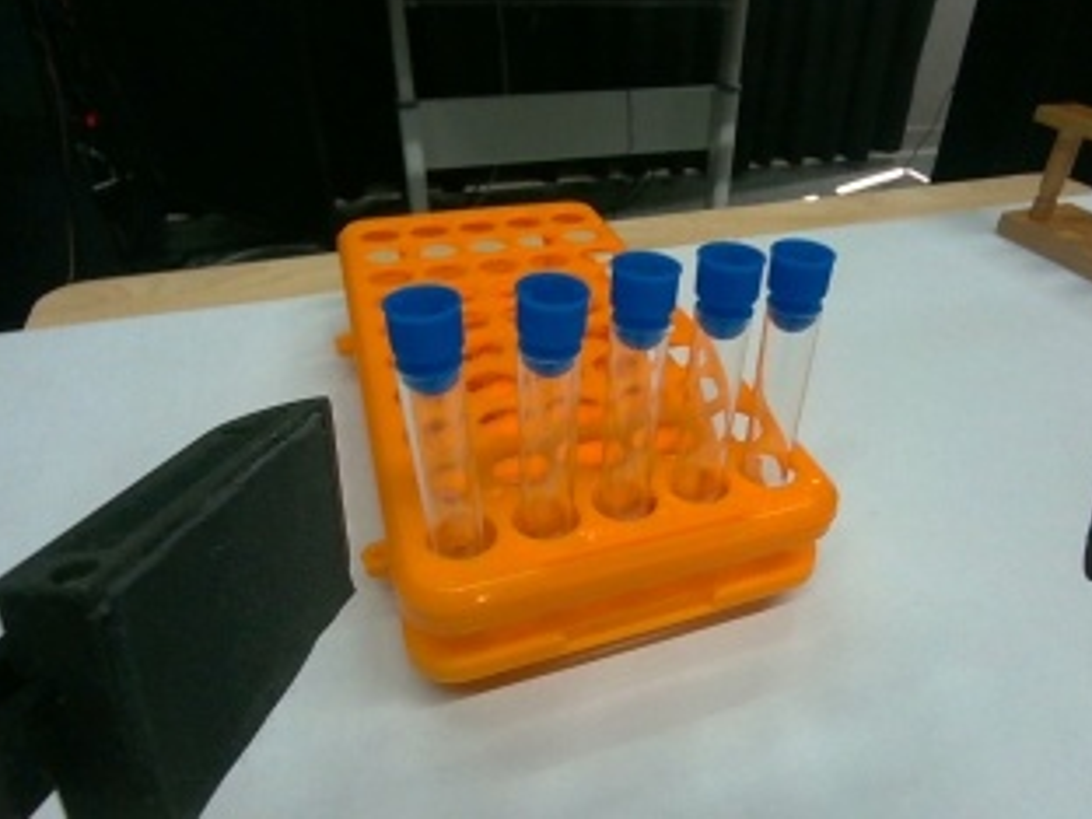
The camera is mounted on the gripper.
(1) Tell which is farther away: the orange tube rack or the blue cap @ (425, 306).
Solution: orange tube rack
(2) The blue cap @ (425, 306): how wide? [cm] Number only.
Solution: 1.4
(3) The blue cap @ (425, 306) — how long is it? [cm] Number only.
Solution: 2.2
